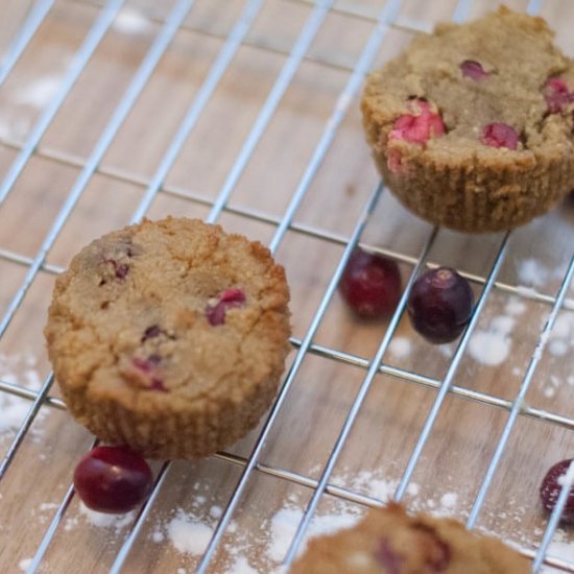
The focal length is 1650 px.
The muffin near (170, 336) is at a depth of 39 centimetres.
Measured point to point, the dark red cranberry near (113, 479) and the muffin near (170, 336) are 4 centimetres apart.
Looking through the camera, the spot at pixel (99, 412) is about 39 centimetres away.
From the viewpoint of this photo, the dark red cranberry near (113, 479) is 40 centimetres away.
Between the spot at pixel (49, 465) and the spot at pixel (162, 82), the one that lies farther from the camera is the spot at pixel (162, 82).
